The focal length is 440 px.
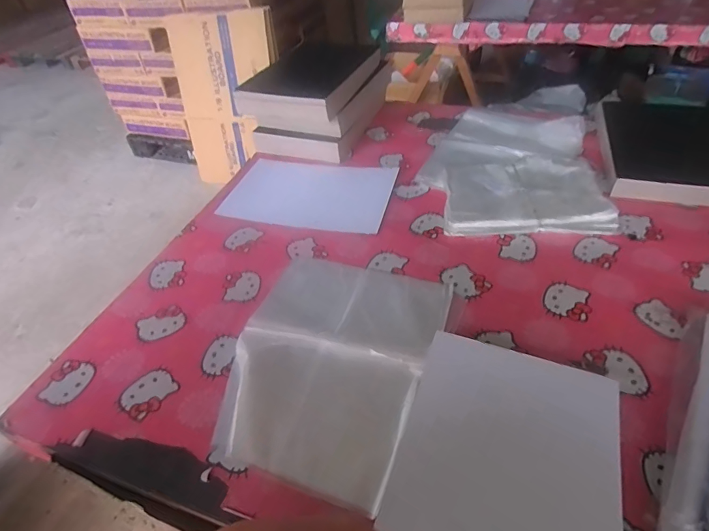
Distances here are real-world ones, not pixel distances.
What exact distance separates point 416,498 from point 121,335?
1.856 ft

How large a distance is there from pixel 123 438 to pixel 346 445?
1.053 feet

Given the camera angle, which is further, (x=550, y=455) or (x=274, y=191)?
(x=274, y=191)

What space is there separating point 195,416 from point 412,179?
0.726 metres

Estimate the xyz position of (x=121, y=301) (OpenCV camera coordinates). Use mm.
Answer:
(-450, 69, 836)

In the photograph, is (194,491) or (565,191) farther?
(565,191)

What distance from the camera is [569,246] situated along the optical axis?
2.805 ft

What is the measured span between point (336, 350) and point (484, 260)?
34.7 centimetres

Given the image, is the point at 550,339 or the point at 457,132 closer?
the point at 550,339

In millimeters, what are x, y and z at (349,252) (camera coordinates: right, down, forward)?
(-9, -27, 881)

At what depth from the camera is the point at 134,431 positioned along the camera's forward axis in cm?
62.9

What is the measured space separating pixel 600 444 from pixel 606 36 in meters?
2.049

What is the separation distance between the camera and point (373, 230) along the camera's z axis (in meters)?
0.935

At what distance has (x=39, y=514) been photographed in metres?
1.423

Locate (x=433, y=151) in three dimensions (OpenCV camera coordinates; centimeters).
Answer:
(21.4, -31.1, 119.0)

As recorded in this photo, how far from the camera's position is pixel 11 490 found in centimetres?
145.6

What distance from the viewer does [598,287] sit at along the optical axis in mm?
777

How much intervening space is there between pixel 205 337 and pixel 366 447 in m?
0.339

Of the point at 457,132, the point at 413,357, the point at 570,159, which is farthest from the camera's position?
the point at 457,132

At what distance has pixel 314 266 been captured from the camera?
85.3 cm

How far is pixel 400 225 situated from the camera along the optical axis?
0.939 meters

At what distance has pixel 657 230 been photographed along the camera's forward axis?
879 millimetres

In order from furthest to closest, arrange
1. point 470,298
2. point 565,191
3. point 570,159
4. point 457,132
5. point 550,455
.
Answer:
point 457,132
point 570,159
point 565,191
point 470,298
point 550,455
